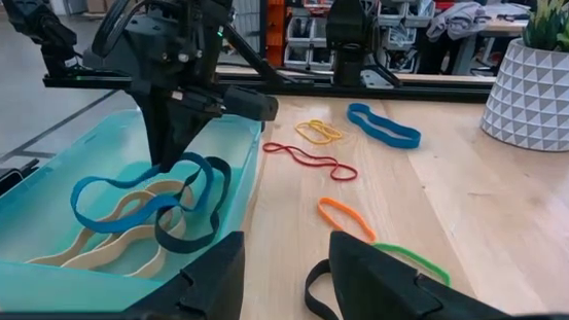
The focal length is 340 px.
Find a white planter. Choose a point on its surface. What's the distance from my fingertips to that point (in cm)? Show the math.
Where the fingertips would meet: at (286, 244), depth ≈ 10.9 cm
White planter: at (532, 114), depth ≈ 43.4 cm
Forward = object depth − fingertip depth = 43.4 − 10.9 = 32.5 cm
Right of the fingertips ≈ 35.6 cm
Down from the fingertips ≈ -11.4 cm
Distance = √(forward² + right² + down²) = √(32.5² + 35.6² + (-11.4)²) = 49.5 cm
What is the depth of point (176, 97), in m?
0.277
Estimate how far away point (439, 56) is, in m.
2.062
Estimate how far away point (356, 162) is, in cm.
43.4
